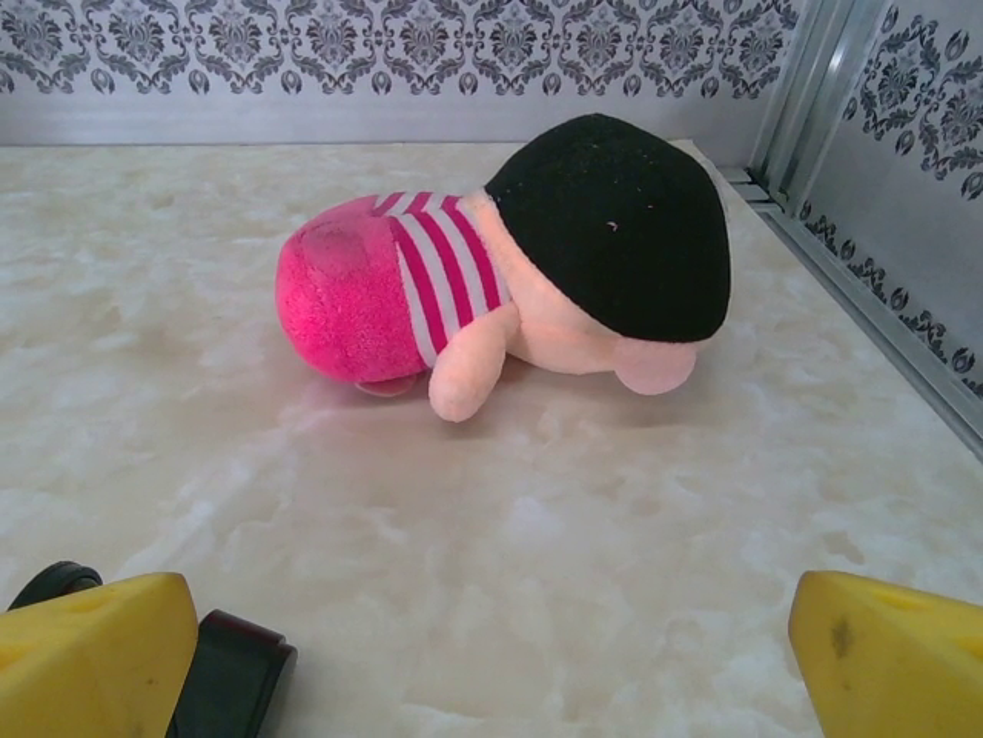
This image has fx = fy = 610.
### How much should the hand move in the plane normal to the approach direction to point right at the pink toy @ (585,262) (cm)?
right: 3.4 cm, then up: 1.5 cm

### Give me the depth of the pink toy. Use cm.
21.6 cm

